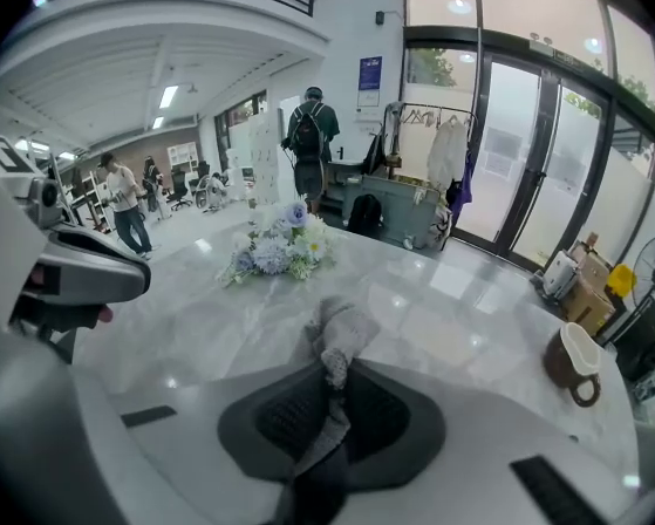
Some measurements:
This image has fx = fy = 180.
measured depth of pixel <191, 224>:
3.10 metres
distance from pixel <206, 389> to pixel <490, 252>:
2.89 metres
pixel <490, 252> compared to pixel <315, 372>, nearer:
pixel <315, 372>
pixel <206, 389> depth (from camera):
0.15 metres
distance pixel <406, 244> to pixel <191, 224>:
3.88 metres
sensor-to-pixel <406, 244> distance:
1.84 metres
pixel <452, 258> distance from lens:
1.76 metres
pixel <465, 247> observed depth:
1.96 metres
